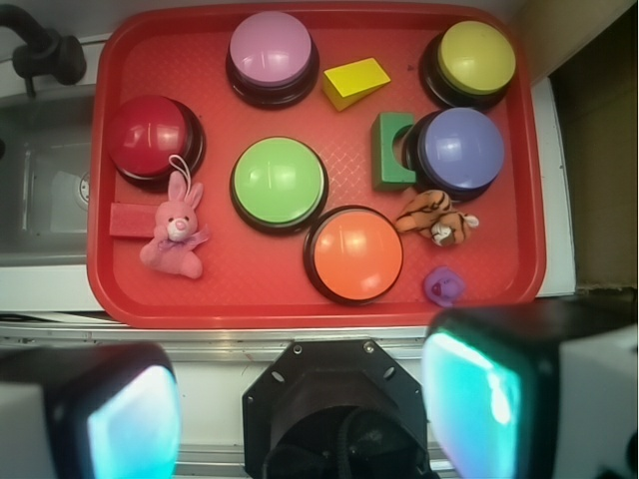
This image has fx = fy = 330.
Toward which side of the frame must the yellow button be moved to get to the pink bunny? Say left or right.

left

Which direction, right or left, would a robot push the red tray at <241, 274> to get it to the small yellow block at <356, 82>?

right

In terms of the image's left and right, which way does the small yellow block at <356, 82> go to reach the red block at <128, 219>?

left

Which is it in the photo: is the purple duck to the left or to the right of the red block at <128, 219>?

right

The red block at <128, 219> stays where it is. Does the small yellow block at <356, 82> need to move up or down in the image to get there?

down

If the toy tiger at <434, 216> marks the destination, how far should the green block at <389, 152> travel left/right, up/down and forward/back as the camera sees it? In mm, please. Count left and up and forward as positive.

-38, -54, +0

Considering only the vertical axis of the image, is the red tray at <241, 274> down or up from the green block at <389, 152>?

down

